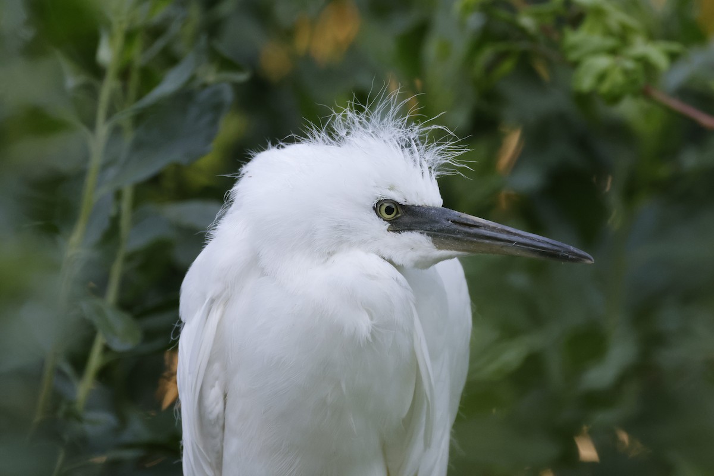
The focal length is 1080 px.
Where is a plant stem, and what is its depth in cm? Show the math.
Location: (84, 207)
Edge pixels: (30, 432), (121, 18)
Apparent size = √((121 − 30)² + (432 − 18)²) = 424 px
Physical size ≈ 18.4 cm
Distance = focal length × physical size ÷ apparent size = 1080 × 18.4 ÷ 424 = 46.9 cm
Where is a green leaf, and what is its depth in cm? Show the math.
Location: (172, 135)
Edge pixels: (100, 192), (229, 89)
Apparent size = √((229 − 100)² + (192 − 89)²) = 165 px
Physical size ≈ 7.2 cm
Distance = focal length × physical size ÷ apparent size = 1080 × 7.2 ÷ 165 = 47.1 cm
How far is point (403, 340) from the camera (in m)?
0.429
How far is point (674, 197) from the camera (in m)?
0.547
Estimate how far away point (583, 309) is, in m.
0.540
